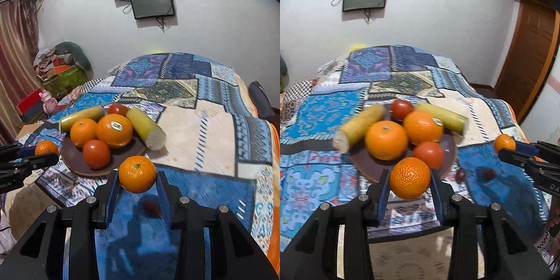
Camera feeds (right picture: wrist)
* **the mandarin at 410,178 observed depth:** 9.9 centimeters.
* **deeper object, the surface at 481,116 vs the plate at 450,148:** The surface at 481,116.
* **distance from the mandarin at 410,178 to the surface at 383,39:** 144.4 centimeters.
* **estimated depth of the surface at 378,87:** 39.3 centimeters.
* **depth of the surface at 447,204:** 7.3 centimeters.
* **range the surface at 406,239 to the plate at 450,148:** 16.6 centimeters.
